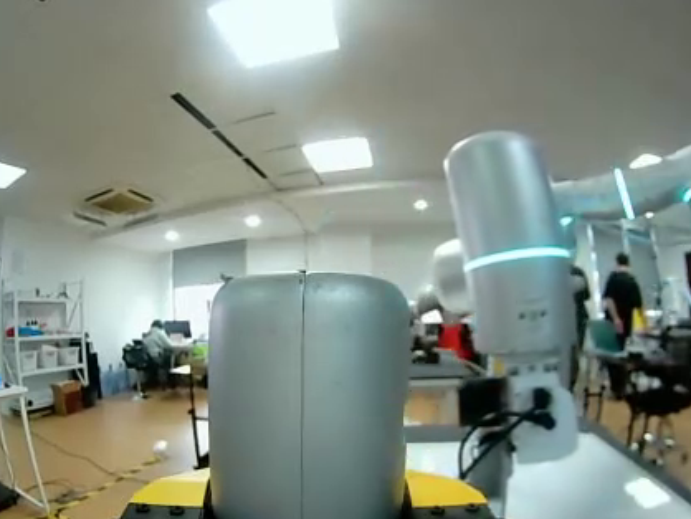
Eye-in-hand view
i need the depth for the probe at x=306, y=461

0.07 meters.

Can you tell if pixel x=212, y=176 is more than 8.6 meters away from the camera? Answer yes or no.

No.

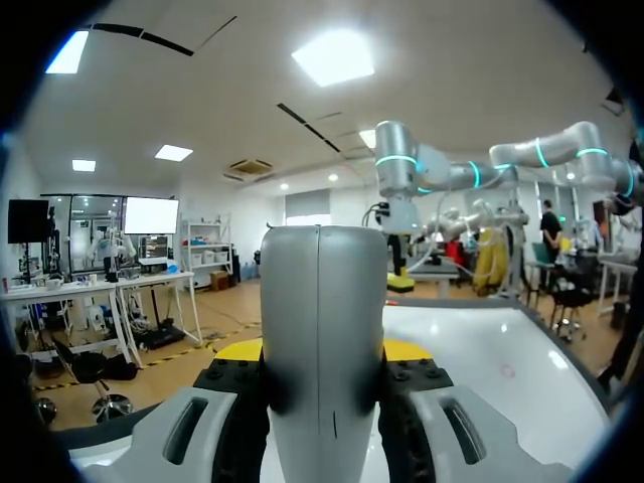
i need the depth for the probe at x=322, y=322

0.07 meters.

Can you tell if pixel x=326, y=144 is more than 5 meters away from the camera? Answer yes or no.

No.

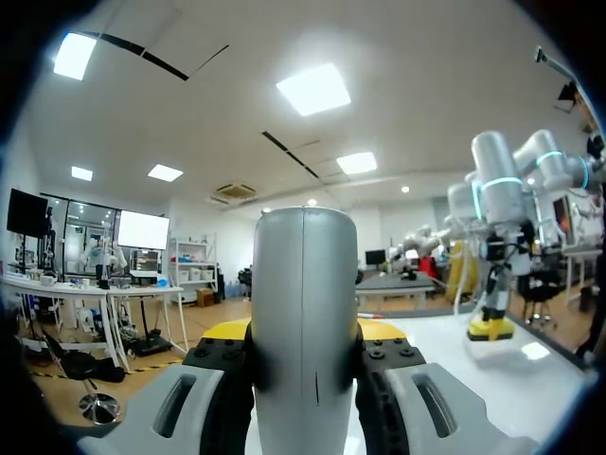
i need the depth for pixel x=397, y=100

1.73 meters.

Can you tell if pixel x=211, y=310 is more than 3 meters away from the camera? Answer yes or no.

Yes.

